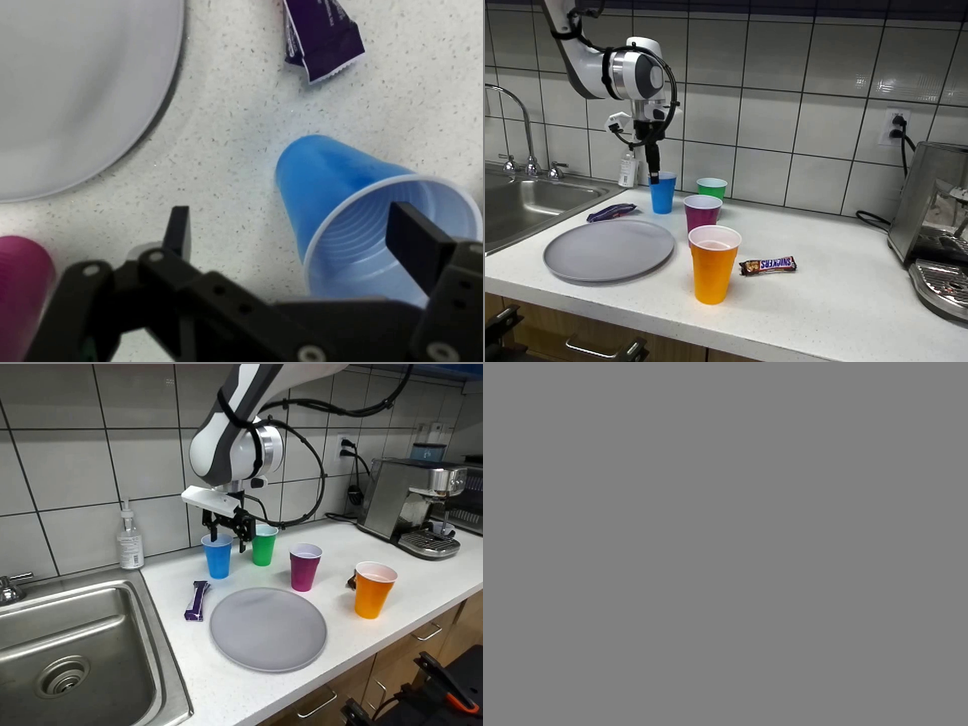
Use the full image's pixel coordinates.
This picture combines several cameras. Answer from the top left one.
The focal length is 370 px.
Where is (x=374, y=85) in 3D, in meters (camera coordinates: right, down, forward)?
(0.096, -0.069, 0.271)

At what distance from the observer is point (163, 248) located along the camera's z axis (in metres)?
0.114

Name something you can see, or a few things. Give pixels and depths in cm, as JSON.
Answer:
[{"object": "blue cup", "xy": [326, 175], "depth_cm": 20.6}, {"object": "counter", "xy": [222, 150], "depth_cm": 27.4}]

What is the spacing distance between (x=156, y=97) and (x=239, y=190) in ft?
0.321

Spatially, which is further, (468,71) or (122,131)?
(468,71)

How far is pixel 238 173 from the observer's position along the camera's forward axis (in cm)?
28.4

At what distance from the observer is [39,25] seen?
21.6 cm

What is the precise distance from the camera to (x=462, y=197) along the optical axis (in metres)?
0.179

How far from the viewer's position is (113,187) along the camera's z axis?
0.273 m

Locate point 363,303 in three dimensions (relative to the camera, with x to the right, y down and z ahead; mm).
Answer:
(30, 31, 94)

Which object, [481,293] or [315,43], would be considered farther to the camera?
[315,43]

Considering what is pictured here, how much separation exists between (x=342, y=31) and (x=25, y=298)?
265mm

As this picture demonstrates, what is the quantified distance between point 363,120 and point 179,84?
0.458 feet

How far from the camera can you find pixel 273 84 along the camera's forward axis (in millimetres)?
259

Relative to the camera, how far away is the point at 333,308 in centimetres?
9.2

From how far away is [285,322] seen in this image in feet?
0.259

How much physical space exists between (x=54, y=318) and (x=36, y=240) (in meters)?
0.231
